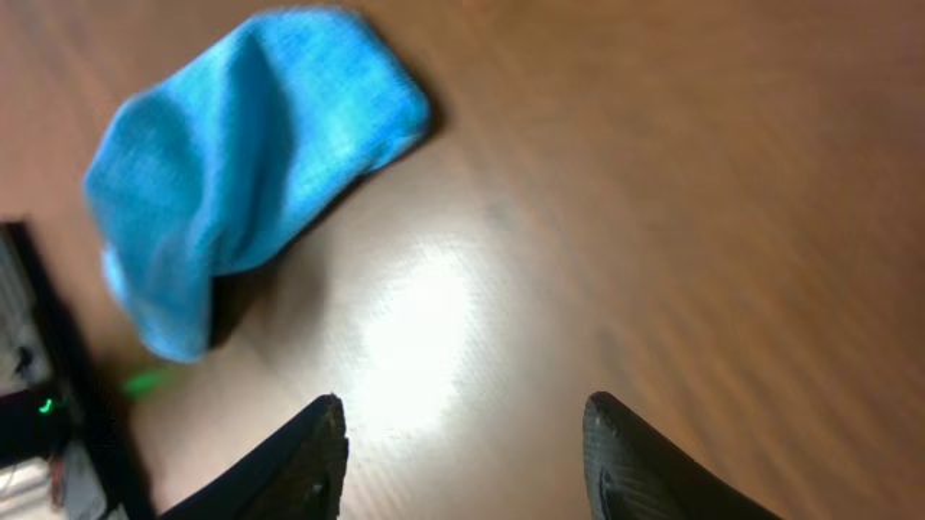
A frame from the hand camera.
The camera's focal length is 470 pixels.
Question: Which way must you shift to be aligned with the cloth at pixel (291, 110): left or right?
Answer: Left.

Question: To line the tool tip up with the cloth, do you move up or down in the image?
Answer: Up.

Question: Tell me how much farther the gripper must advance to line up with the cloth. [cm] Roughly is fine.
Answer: 22 centimetres.

